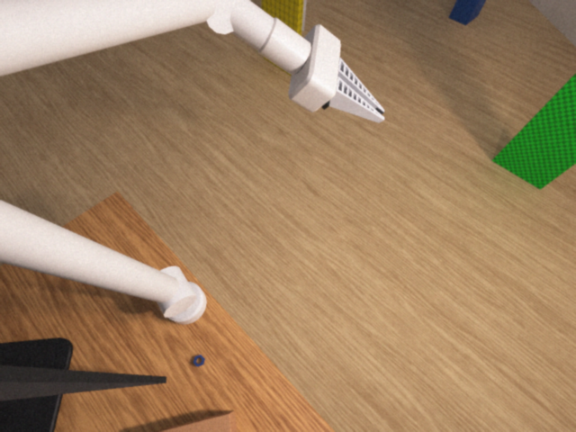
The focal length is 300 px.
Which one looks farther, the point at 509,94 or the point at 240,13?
the point at 509,94

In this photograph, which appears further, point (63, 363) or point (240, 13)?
point (63, 363)

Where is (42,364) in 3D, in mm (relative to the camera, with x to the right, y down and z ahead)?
(-399, 243, 484)

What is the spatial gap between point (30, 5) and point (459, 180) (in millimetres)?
1704

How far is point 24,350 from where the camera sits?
0.493 m

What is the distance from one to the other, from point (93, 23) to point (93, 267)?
0.205m

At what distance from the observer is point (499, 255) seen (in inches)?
52.35

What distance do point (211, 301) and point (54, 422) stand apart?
0.917ft

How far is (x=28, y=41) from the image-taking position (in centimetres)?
18.1

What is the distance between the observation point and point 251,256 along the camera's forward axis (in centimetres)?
128.7

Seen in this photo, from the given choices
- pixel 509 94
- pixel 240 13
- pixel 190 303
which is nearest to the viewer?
pixel 240 13

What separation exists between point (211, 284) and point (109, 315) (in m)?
0.695

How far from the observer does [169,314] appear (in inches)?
17.82

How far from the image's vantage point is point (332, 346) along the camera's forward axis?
1.122m

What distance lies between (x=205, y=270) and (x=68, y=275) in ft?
3.309

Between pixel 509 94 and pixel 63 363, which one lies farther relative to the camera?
pixel 509 94

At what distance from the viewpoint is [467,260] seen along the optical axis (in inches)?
51.64

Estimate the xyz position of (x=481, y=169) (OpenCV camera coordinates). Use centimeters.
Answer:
(102.0, -24.5, 157.0)

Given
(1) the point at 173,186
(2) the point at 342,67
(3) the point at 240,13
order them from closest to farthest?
(3) the point at 240,13
(2) the point at 342,67
(1) the point at 173,186

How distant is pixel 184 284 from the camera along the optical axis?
45.8 cm

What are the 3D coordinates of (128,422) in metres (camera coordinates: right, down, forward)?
(-0.246, 0.319, 0.458)

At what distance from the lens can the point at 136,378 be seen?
0.316 meters

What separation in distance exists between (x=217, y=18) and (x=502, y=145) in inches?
72.94
